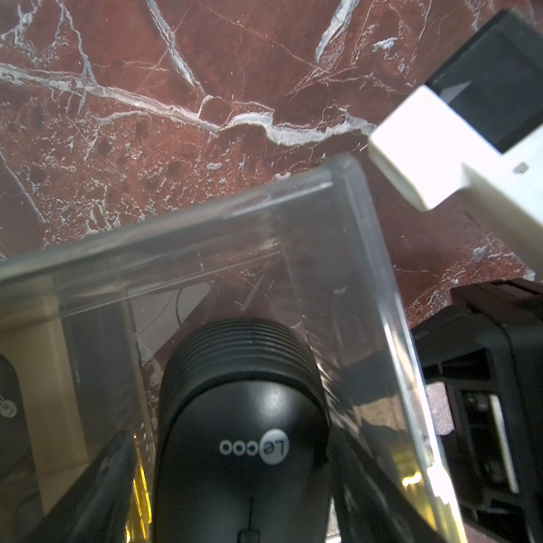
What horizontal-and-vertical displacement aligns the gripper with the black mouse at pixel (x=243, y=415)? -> About 0.2in to the right and 0.6in up.
